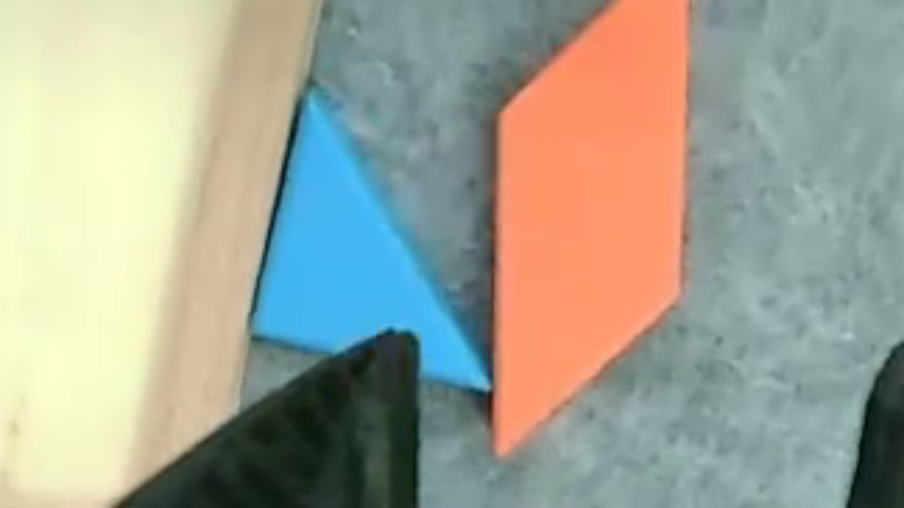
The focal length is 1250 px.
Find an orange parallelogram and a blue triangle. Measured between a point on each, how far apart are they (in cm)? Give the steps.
Orange parallelogram: at (592, 140), depth: about 17.2 cm
Blue triangle: at (344, 280), depth: about 17.5 cm
Gap in the image plane: about 3.9 cm
Depth gap = 17.5 - 17.2 = 0.3 cm
Straight-line distance = sqrt(gap in the image plane^2 + depth gap^2) = sqrt(3.9^2 + 0.3^2) = 3.9 cm
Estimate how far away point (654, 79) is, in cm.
17.1
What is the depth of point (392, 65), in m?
0.18
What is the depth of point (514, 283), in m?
0.17
